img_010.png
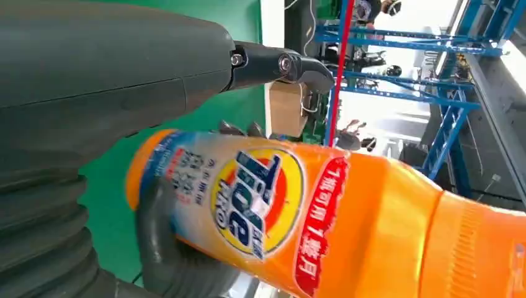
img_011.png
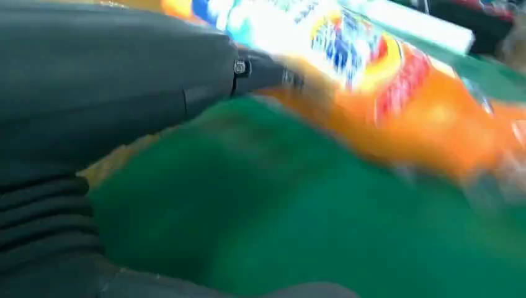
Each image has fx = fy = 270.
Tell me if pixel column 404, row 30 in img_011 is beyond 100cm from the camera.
no
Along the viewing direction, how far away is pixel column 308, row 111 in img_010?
102.0cm
